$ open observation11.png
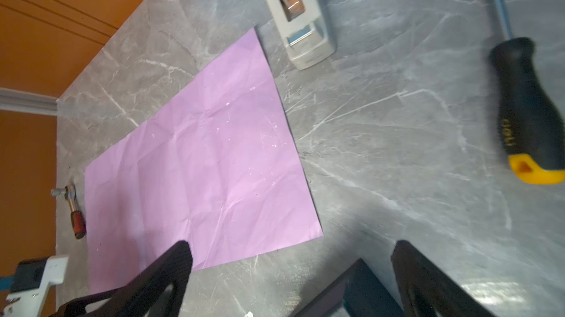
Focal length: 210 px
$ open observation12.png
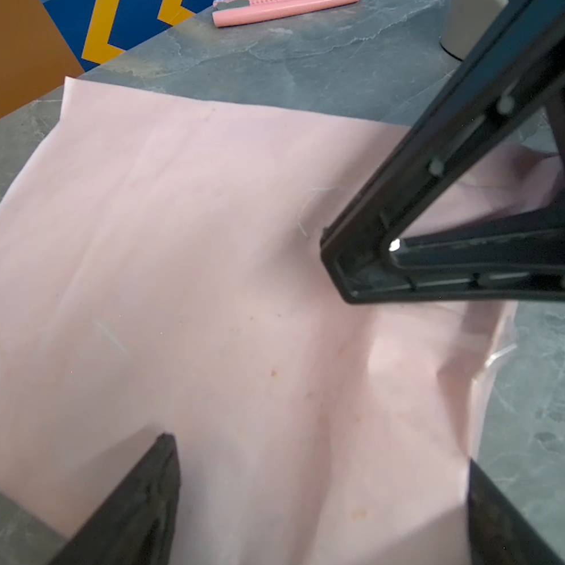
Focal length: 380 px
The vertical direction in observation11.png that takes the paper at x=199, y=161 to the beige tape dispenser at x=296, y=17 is up.
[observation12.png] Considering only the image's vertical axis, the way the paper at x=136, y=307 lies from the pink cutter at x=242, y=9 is down.
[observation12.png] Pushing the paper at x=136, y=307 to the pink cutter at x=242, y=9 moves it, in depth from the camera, farther
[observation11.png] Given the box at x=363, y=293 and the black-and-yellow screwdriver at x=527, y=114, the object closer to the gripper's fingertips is the box.
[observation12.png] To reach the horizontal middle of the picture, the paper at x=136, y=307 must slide right.
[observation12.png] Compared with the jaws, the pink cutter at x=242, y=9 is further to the left in the image.
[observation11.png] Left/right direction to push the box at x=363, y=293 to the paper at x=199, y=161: left.
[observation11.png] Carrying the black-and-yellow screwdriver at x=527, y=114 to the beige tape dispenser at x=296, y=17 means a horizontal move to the left in the frame.
